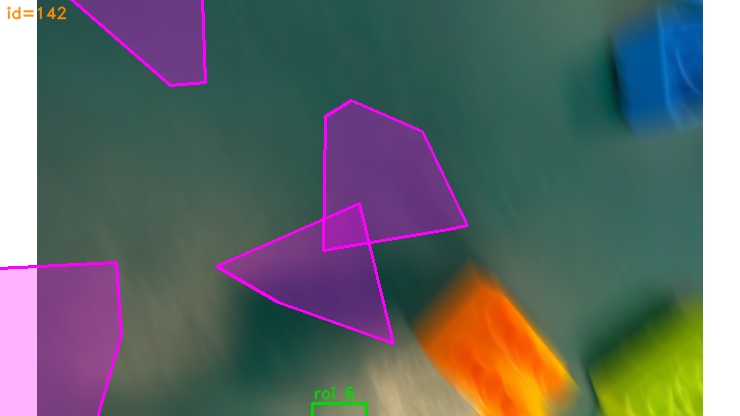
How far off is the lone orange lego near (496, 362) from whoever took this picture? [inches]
~4.4 inches

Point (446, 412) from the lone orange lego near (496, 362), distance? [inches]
~1.3 inches

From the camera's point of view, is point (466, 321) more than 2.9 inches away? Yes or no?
yes

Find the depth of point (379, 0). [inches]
~4.5 inches

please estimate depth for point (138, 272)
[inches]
~4.4 inches

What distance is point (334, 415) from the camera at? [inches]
~4.8 inches

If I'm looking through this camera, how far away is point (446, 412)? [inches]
~5.1 inches

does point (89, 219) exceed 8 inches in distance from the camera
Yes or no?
no

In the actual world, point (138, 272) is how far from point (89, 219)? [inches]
~0.7 inches

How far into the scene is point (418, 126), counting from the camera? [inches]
~4.7 inches

